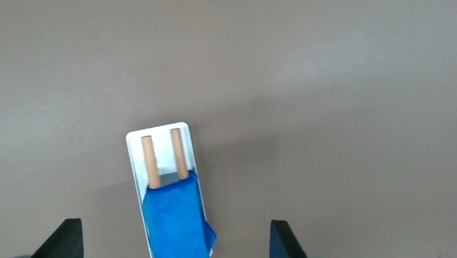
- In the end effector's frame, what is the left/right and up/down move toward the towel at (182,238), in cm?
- 1.0 centimetres left / 12.3 centimetres down
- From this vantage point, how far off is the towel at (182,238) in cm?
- 43.2 centimetres
